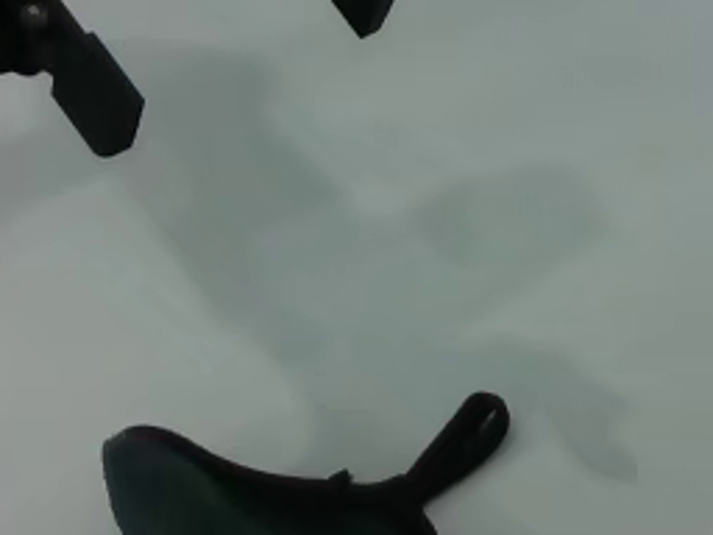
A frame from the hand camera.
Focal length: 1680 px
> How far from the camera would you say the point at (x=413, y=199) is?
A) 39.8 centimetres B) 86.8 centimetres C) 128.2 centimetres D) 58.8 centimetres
D
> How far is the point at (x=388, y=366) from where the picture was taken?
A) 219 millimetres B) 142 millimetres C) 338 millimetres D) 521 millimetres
D
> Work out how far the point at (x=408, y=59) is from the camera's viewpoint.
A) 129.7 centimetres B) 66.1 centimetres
B
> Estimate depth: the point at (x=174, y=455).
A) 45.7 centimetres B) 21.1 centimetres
A
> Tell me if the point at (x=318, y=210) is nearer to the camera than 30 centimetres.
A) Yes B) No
B
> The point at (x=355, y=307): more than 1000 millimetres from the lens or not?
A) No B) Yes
A
